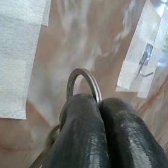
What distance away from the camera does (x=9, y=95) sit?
140mm

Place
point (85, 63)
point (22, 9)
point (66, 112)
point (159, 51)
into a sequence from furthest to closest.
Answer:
1. point (159, 51)
2. point (85, 63)
3. point (22, 9)
4. point (66, 112)

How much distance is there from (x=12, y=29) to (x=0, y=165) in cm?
8.7

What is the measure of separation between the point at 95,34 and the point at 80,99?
0.103m

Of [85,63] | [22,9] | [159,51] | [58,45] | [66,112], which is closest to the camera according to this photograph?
[66,112]

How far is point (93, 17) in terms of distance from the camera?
6.91 inches

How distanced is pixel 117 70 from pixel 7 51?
125 millimetres

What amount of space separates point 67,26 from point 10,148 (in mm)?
86

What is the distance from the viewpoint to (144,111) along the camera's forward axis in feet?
1.082

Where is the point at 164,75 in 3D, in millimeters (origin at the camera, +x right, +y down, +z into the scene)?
(110, -12, 341)

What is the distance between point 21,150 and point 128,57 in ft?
0.437

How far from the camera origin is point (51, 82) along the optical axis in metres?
0.165

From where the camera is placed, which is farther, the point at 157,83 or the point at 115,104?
the point at 157,83

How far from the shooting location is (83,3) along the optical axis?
162 millimetres

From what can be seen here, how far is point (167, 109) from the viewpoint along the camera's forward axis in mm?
410

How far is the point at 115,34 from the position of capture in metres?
0.207

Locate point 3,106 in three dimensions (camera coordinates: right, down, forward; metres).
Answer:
(-0.046, 0.013, 0.139)

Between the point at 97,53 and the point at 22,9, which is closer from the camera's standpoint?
the point at 22,9

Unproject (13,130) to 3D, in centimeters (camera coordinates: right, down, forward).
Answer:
(-4.5, 2.9, 15.2)

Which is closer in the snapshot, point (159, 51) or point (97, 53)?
point (97, 53)

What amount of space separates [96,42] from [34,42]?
2.49 inches

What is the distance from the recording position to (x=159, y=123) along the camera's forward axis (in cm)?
40.5

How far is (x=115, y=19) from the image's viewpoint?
0.199 m
